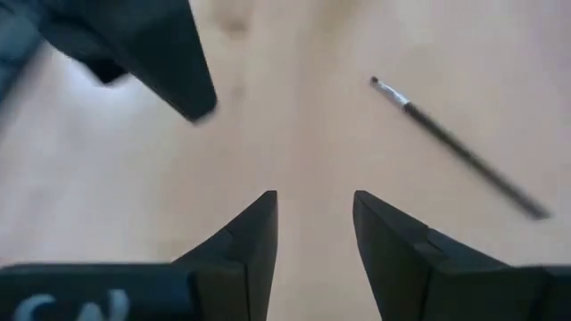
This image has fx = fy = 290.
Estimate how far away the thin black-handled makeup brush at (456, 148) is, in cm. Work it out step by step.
Physical size ≈ 14.0 cm
Endpoints: (371, 79), (544, 218)
Size in the image = √((544 − 371)² + (218 − 79)²) = 222 px
Distance = focal length × physical size ÷ size in the image = 290 × 14.0 ÷ 222 = 18.3 cm
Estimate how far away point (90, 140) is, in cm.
24.5
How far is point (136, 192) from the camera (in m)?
0.212
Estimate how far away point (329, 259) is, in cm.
16.8
